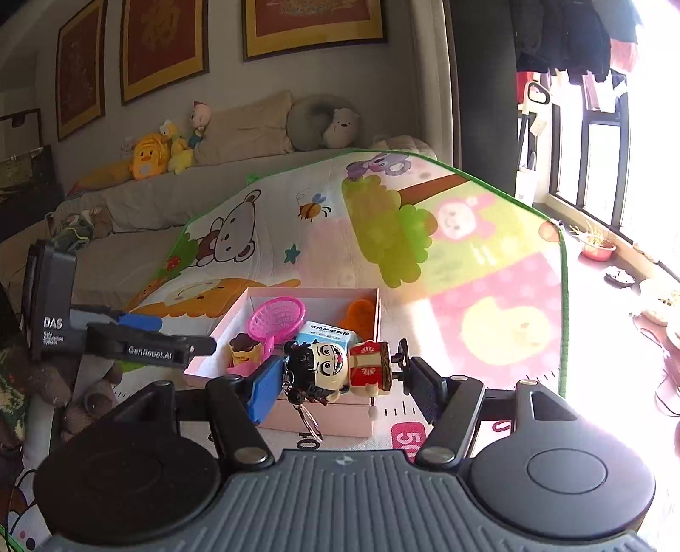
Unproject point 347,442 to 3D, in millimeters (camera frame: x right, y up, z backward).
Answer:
(3, -156, -289)

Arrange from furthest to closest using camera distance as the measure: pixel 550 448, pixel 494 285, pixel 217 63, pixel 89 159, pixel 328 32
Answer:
pixel 89 159 > pixel 217 63 > pixel 328 32 > pixel 494 285 > pixel 550 448

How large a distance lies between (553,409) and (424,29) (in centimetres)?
97.2

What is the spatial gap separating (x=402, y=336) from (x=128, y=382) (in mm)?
407

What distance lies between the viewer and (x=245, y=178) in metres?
1.26

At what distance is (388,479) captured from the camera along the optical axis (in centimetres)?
5.0

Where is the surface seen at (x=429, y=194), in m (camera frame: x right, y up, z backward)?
(0.156, 0.169, -0.554)

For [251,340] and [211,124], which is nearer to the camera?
[251,340]

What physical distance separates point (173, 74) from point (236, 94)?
464 millimetres

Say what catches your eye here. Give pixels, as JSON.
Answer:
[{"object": "metal ring", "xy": [313, 425]}]

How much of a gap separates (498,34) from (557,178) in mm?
2897

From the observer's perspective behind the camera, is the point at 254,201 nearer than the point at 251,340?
No

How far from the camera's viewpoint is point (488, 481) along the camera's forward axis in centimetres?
4.6

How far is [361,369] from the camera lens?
0.13 meters

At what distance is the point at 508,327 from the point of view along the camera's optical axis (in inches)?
14.89

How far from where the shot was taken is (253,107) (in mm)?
1264

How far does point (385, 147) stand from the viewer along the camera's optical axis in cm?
83.5

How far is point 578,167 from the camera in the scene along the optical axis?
244.6cm
